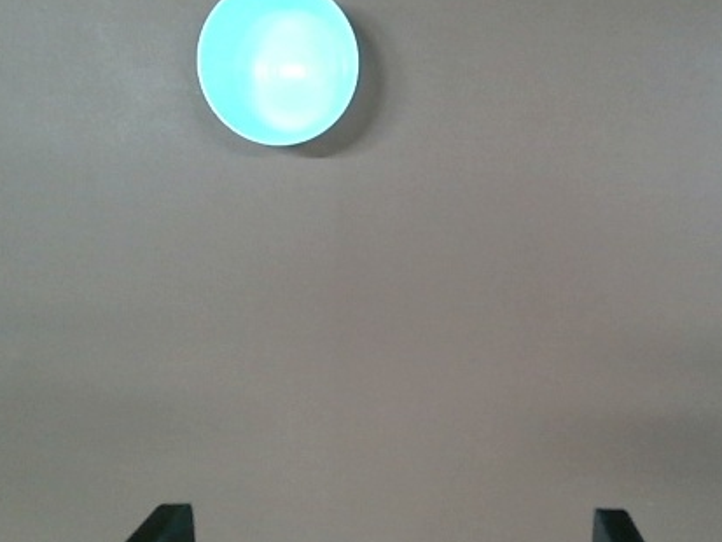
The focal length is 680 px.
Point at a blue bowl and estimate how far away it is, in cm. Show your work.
Pixel: (278, 48)
Endpoints: (198, 62), (357, 62)
Apparent size = 357 - 198 = 159 px
Physical size ~ 11.7 cm
Distance from the camera = focal length * physical size / apparent size = 680 * 11.7 / 159 = 50.0 cm
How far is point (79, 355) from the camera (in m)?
0.57
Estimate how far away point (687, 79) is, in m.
0.53
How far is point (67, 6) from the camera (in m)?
0.53
